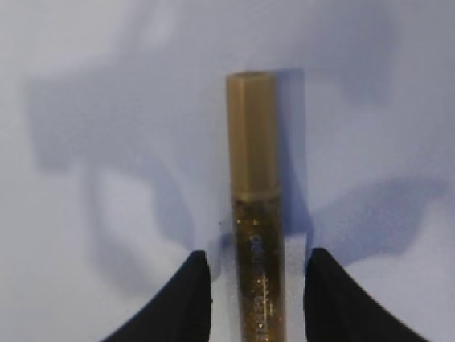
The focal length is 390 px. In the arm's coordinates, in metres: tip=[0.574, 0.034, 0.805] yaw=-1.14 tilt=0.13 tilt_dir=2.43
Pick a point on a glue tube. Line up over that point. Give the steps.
Glue tube: pixel (256, 242)
Going straight down, the gripper lands at: (255, 261)
Gap right in the image ≈ 0.001 m
Gap up in the image ≈ 0.013 m
Image right, in the arm's axes = (cos(yaw), sin(yaw)) = (cos(-1.14), sin(-1.14)) = (0.418, -0.909)
Image up, in the arm's axes = (-sin(yaw), cos(yaw)) = (0.909, 0.418)
Move = gap right · image right + gap up · image up = 0.001 · (0.418, -0.909) + 0.013 · (0.909, 0.418) = (0.012, 0.005) m
New position = tip + move = (0.574, 0.034) + (0.012, 0.005) = (0.586, 0.039) m
Distance to move = √(0.012² + 0.005²) = 0.013 m
Already lined up (within 0.02 m)? 0.013 < 0.02, so yes
